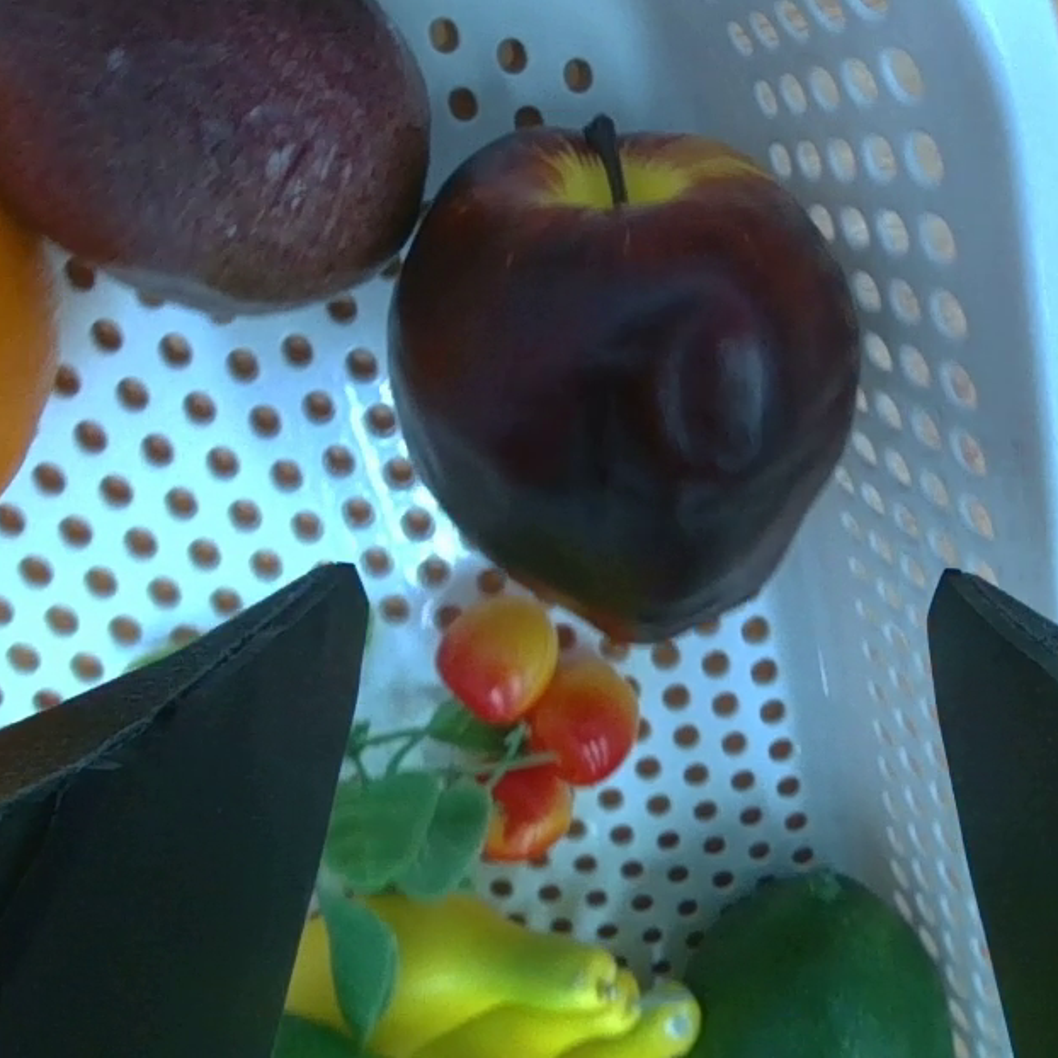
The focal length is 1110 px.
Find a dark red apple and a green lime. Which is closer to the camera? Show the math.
Dark red apple: at (625, 371), depth ≈ 14.1 cm
Green lime: at (815, 982), depth ≈ 24.3 cm
Compare the depths: 14.1 < 24.3
Closer to the camera: dark red apple
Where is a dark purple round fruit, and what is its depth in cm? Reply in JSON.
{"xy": [187, 101], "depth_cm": 14.3}
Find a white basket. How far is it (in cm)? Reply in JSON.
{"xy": [931, 142], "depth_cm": 14.2}
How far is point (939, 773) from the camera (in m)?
0.223
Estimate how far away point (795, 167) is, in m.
0.183
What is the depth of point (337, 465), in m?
0.223
